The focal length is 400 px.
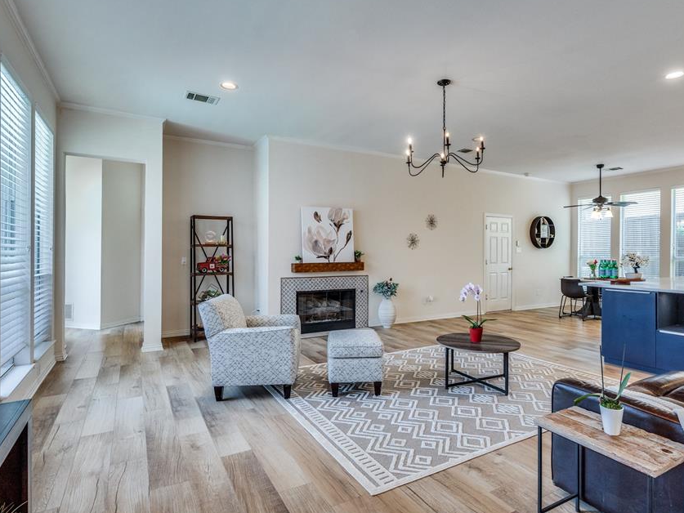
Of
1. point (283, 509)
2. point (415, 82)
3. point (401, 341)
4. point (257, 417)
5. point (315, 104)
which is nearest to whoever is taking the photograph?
point (283, 509)

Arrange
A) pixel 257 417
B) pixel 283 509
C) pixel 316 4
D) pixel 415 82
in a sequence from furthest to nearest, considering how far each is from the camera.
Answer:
1. pixel 415 82
2. pixel 257 417
3. pixel 316 4
4. pixel 283 509

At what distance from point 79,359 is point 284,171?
334cm

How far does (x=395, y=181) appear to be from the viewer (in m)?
6.57

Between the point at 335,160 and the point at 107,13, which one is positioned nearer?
the point at 107,13

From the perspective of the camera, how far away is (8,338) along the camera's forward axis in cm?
318

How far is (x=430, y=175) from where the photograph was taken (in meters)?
6.91

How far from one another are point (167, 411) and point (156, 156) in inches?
122

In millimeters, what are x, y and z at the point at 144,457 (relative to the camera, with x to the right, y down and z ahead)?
(-1172, 1203, 2480)

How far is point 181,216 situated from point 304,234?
1.77 m

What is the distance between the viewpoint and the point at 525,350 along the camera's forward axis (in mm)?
4807

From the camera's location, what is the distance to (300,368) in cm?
423

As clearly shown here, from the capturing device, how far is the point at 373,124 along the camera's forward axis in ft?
16.3

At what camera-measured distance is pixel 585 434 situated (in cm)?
148

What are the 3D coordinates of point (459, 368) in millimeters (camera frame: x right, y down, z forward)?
(1251, 1176, 4142)

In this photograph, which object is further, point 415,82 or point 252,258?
point 252,258

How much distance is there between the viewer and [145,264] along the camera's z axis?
4959 mm

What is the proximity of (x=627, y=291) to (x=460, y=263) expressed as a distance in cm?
324

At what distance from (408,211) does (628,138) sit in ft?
10.8

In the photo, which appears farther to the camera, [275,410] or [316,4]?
[275,410]

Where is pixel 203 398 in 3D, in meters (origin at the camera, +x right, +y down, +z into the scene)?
(-1.14, 1.18, 3.43)

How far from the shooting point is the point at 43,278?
13.9ft

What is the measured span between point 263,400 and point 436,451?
5.05ft
